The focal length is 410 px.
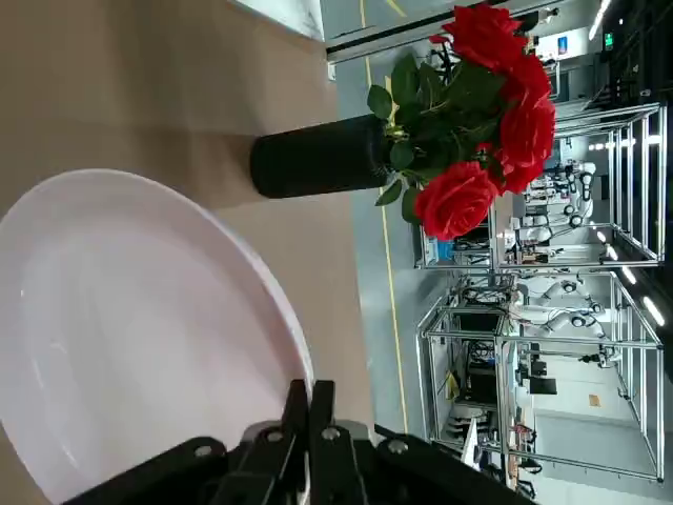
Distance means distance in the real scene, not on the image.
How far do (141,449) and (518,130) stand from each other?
44.9 centimetres

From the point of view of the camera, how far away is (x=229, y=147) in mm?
549

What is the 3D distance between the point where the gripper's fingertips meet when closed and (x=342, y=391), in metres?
0.70

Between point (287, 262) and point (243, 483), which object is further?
point (287, 262)

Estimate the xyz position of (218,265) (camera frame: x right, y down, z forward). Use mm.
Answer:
(-47, 5, 161)

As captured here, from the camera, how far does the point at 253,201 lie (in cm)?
59.2

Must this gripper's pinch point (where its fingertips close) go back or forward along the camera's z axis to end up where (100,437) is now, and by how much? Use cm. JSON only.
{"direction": "forward", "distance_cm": 4.1}

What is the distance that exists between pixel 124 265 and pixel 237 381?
0.231ft

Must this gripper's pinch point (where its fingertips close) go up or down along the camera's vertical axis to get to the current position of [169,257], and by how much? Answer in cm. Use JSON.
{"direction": "up", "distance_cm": 5.3}

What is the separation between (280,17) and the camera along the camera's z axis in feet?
2.18

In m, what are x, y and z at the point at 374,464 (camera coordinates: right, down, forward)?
(0.009, 0.053, 0.102)

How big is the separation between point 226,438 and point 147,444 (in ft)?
0.14

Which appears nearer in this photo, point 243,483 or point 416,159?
point 243,483

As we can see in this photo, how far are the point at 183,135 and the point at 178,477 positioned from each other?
45.5 cm

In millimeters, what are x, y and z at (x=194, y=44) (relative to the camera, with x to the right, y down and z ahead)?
(-177, -257, 496)

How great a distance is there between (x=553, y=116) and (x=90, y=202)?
45.6 centimetres

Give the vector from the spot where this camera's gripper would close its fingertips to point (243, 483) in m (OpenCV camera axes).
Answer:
(-0.011, -0.008, -0.074)

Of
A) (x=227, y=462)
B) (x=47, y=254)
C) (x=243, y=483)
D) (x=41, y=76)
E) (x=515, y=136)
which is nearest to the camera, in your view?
(x=243, y=483)

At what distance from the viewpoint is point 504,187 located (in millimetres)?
508

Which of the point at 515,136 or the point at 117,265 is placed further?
the point at 515,136

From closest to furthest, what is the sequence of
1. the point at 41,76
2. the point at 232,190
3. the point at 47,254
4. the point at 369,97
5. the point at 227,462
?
the point at 227,462
the point at 47,254
the point at 41,76
the point at 369,97
the point at 232,190

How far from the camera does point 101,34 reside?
0.39m

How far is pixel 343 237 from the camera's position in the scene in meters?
0.85

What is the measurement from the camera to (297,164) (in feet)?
1.81

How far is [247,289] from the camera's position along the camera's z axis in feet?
0.52

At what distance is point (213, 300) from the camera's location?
0.559ft
